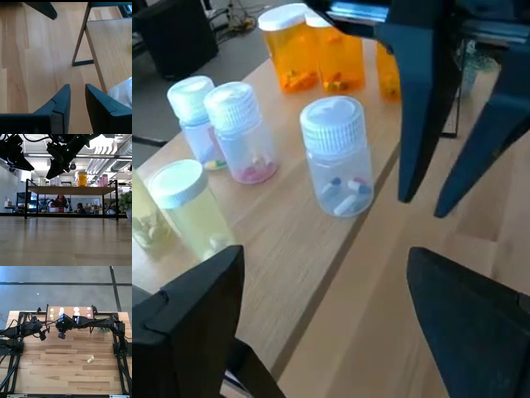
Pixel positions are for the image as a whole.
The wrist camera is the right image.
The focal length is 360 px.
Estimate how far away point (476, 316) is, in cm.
7.3
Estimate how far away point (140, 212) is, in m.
0.214
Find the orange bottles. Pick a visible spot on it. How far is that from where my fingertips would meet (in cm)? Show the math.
Where the fingertips would meet: pixel (333, 264), depth ≈ 11.0 cm
Orange bottles: pixel (309, 44), depth ≈ 31.2 cm
Forward = object depth - fingertip depth = 31.2 - 11.0 = 20.2 cm
Right of the fingertips ≈ -0.2 cm
Down from the fingertips ≈ -15.7 cm
Total distance = sqrt(forward^2 + right^2 + down^2) = sqrt(20.2^2 + (-0.2)^2 + (-15.7)^2) = 25.6 cm
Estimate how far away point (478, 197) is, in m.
0.387
